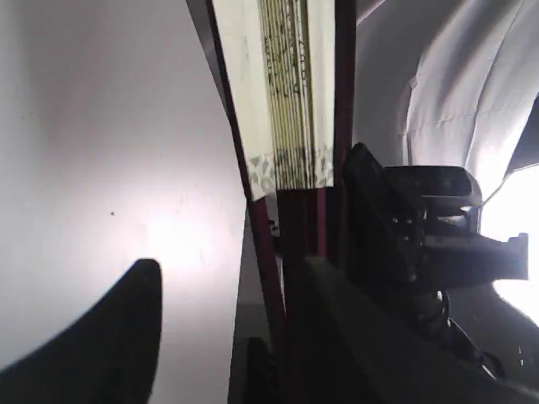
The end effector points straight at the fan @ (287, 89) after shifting 1 inch to the right and 1 inch up.
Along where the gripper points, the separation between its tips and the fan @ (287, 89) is 5 inches.
